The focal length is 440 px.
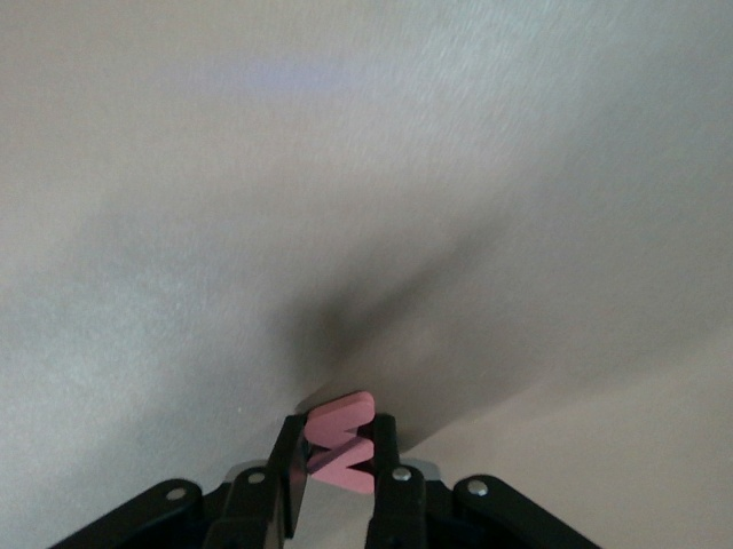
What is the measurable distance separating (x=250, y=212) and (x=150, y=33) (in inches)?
2.31

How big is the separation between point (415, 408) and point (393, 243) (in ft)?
0.201

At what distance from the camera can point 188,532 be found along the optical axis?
0.341 ft

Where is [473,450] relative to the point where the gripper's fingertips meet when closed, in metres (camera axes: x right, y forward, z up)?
(0.050, 0.000, -0.005)

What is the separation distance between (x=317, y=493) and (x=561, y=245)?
0.127 metres

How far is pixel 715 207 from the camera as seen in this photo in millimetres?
141

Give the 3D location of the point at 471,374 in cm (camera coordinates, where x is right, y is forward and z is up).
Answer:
(3.6, 15.6, -3.5)

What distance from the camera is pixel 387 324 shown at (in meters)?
0.152

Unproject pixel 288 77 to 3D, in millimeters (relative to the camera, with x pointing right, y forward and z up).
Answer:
(-24, 132, 60)

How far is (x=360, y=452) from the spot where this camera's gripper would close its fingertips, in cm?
1.7

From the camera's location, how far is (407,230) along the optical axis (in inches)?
5.65

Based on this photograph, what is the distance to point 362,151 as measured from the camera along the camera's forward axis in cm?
13.7

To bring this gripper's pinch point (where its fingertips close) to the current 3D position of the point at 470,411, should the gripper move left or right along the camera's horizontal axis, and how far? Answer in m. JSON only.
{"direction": "right", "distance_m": 0.047}

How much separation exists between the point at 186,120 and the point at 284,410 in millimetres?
103

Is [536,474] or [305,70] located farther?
[536,474]

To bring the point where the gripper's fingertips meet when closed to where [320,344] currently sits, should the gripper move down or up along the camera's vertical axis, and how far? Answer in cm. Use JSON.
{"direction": "up", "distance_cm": 3.6}

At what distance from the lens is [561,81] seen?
0.433 feet

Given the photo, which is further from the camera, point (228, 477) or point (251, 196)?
point (228, 477)

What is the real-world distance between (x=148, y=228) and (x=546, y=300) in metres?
0.134

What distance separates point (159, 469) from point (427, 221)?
13.6cm

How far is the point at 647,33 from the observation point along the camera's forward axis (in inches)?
5.07

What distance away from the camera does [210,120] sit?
0.444 feet

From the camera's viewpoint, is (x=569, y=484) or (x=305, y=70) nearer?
(x=305, y=70)

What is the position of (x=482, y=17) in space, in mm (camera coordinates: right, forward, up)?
(33, 128, 75)

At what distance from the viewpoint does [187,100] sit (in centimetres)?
13.4
